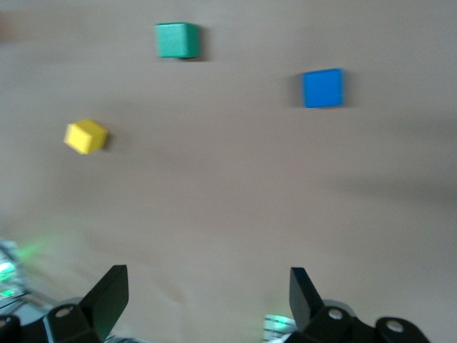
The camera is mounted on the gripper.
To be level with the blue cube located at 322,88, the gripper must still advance 0.25 m.
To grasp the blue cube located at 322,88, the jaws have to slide right.
